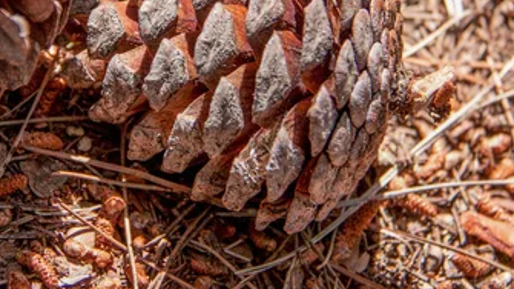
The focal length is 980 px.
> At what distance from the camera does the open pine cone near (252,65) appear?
Depth: 8 inches.
